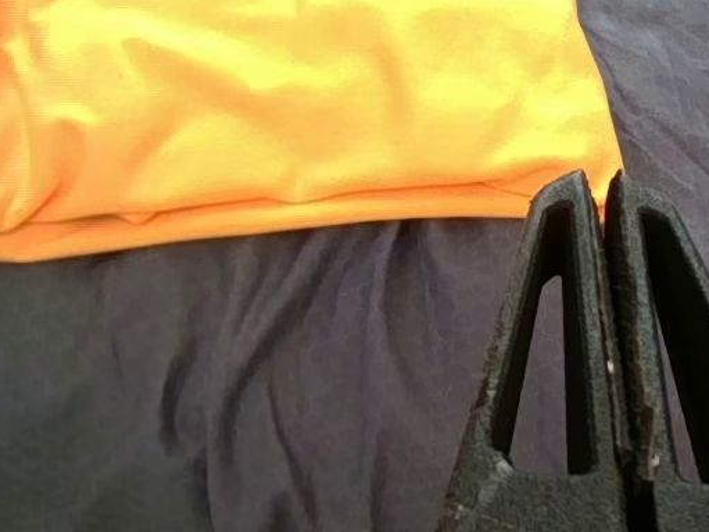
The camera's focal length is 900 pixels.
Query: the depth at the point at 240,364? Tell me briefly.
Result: Maybe 326 mm.
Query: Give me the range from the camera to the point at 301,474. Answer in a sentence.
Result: The camera is 314 mm from the point at 301,474.
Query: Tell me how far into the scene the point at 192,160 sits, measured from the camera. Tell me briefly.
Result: Maybe 335 mm.
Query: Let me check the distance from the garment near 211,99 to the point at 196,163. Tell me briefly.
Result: Just about 24 mm.
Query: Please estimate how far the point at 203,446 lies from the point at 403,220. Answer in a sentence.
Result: They're about 106 mm apart.
